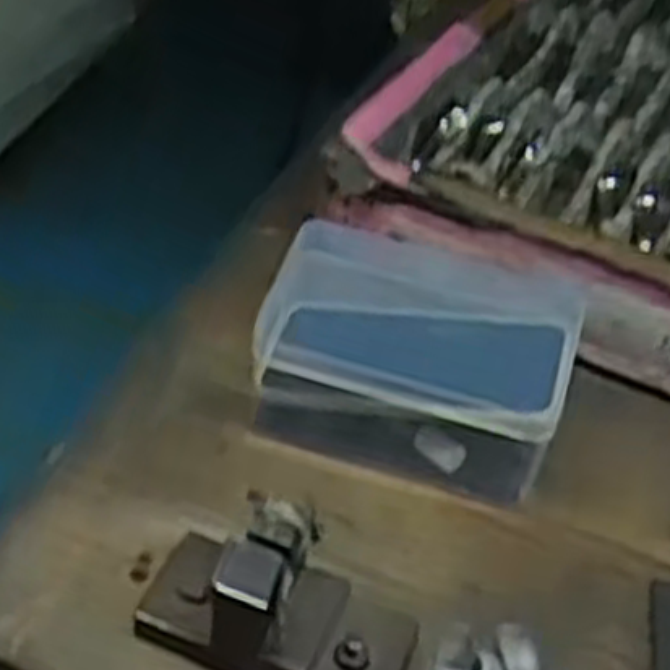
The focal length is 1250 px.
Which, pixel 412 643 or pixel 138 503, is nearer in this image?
pixel 412 643

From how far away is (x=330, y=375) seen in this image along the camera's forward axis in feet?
2.29

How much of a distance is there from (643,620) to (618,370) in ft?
0.62

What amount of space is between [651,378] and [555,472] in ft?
0.37

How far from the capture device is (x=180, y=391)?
759 mm

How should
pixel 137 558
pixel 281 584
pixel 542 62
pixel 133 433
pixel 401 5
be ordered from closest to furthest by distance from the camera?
1. pixel 281 584
2. pixel 137 558
3. pixel 133 433
4. pixel 542 62
5. pixel 401 5

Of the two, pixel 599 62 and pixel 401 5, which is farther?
pixel 401 5

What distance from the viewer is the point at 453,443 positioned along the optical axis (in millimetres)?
720

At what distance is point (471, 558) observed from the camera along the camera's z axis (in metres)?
0.69

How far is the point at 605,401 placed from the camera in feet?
2.68

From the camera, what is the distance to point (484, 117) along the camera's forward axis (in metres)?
0.94

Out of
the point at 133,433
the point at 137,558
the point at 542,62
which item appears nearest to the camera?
the point at 137,558

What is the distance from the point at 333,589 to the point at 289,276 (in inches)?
9.02

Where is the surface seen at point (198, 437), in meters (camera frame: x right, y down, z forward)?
(-0.082, 0.061, 0.743)

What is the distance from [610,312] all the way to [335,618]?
292 mm

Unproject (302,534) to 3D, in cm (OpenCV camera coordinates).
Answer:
(-1.6, 9.7, 60.5)

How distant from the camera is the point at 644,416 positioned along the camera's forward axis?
2.657ft

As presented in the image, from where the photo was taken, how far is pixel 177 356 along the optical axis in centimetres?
77.7

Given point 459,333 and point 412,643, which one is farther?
point 459,333

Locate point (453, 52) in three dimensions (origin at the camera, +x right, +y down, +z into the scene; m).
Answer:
(0.101, -0.243, 1.089)

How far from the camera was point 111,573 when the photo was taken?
0.66 metres

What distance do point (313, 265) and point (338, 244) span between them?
0.81 inches

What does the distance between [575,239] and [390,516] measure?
22.3cm
